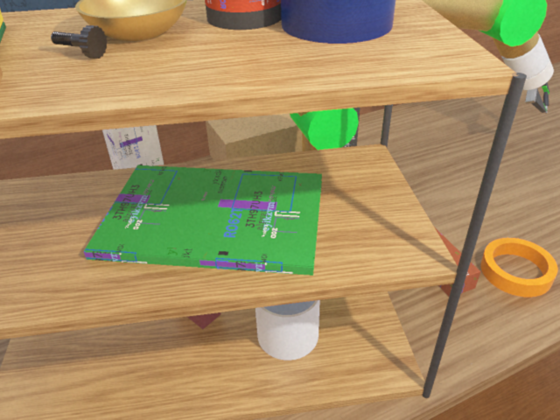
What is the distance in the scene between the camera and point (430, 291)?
2.331 feet

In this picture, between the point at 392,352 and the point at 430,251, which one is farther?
the point at 392,352

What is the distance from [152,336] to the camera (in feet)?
2.110

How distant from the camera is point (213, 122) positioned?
3.121 ft

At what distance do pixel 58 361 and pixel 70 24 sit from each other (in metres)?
0.406

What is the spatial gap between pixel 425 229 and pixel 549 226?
0.431m

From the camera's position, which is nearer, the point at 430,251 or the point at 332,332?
the point at 430,251

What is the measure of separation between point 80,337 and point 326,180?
15.01 inches

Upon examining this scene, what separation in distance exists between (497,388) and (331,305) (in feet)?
2.788

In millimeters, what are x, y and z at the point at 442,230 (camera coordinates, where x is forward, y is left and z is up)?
(815, -269, -34)

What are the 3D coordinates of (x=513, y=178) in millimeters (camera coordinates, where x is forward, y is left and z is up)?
(925, -438, 58)

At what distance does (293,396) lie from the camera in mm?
571

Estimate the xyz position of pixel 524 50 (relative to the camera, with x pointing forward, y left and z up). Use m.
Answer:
(0.772, -0.383, 0.250)

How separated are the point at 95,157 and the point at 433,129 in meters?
0.736

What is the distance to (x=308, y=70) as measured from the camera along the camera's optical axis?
353 mm

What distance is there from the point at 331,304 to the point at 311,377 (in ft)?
0.389

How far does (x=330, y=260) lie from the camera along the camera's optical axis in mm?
474

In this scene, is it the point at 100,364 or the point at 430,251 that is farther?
the point at 100,364

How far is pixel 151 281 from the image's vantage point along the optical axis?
1.500 feet

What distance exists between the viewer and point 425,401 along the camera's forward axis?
0.578 meters

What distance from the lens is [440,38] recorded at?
0.398 m
